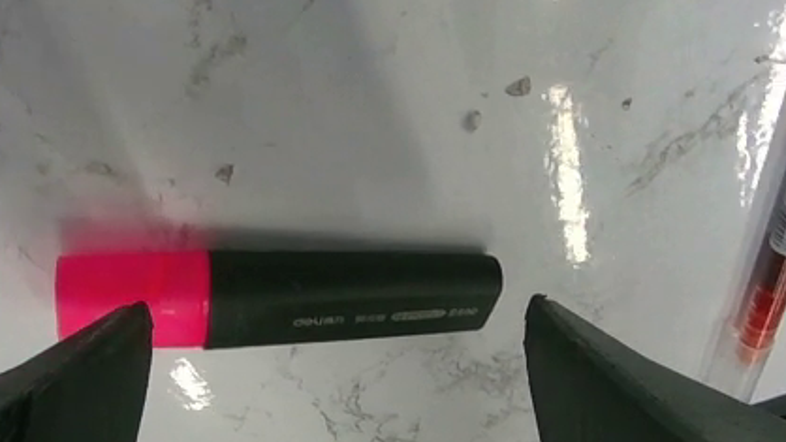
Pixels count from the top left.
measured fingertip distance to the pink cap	5 centimeters
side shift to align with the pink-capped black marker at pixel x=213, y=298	left by 3 centimeters
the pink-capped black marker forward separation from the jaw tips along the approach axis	1 centimeter
